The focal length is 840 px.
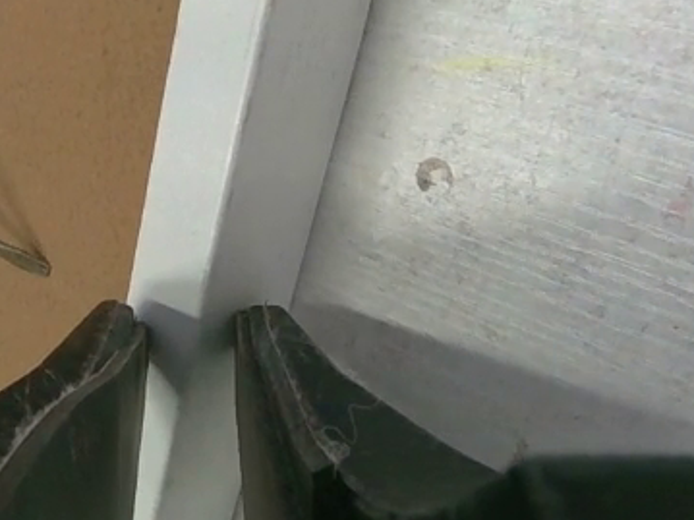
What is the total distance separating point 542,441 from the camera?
135 mm

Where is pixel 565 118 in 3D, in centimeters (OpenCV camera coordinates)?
(3.0, -2.0, 12.3)

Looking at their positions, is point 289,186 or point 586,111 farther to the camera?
point 289,186

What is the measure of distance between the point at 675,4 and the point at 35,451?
0.093m

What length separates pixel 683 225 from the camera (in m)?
0.117

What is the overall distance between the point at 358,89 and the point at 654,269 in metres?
0.053

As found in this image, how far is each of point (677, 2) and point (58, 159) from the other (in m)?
0.124

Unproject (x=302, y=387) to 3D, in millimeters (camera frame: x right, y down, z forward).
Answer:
(-6, 15, 100)

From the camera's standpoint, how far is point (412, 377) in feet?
0.481

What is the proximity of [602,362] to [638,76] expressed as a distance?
0.131 ft

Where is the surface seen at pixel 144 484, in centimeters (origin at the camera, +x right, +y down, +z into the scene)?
(-3.9, 4.3, 15.7)

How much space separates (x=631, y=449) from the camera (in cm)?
12.7

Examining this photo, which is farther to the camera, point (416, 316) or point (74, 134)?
point (74, 134)

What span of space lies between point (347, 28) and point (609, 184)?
4.6 cm

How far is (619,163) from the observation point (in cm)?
12.0

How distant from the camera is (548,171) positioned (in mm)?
126

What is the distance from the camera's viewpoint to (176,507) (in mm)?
162

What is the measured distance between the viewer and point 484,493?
4.0cm

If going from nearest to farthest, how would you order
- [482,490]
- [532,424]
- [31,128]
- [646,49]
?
[482,490] → [646,49] → [532,424] → [31,128]

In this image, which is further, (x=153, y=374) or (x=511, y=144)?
(x=153, y=374)

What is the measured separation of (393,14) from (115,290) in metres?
0.082

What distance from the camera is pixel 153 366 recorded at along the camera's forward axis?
150 mm

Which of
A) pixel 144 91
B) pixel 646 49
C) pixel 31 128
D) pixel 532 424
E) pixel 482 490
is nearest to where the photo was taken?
pixel 482 490
